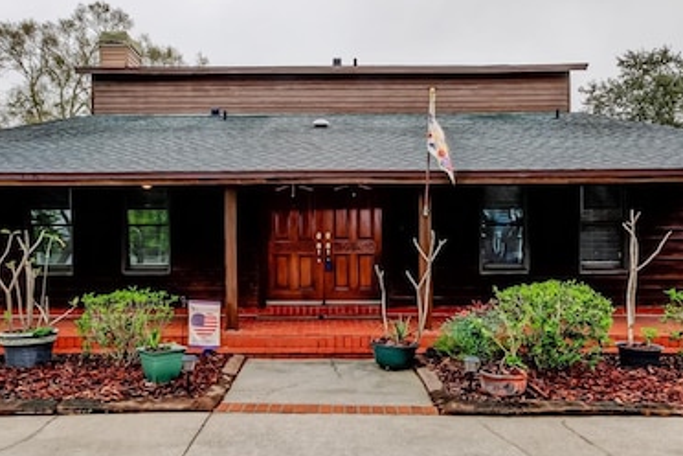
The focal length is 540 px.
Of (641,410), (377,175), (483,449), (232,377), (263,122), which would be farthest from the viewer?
(263,122)

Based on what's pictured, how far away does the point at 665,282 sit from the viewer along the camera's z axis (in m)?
8.98

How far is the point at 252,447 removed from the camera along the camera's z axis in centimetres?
379

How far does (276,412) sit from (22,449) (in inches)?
75.4

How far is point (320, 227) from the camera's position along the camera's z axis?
8728mm

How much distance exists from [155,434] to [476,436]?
95.8 inches

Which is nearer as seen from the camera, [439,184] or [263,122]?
[439,184]

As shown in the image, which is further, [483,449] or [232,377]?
[232,377]

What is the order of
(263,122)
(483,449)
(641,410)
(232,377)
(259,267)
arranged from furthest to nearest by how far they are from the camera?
(263,122) → (259,267) → (232,377) → (641,410) → (483,449)

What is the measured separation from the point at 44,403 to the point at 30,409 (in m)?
0.12

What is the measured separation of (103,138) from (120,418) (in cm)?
603

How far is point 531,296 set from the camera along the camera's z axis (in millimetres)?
5358

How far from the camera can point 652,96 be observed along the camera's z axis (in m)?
18.7

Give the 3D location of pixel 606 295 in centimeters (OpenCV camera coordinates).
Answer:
(419, 107, 870)

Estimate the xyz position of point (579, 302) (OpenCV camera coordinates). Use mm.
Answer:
(2277, 720, 5269)

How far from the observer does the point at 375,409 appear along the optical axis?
4652mm

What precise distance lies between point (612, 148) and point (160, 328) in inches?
276

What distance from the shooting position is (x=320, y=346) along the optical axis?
264 inches

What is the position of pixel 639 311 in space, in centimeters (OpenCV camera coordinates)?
(466, 132, 863)

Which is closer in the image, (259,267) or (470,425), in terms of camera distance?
(470,425)

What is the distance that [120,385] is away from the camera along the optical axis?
506 centimetres

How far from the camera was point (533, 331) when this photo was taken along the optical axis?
5316 mm

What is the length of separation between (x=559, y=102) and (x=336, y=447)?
10.2 m
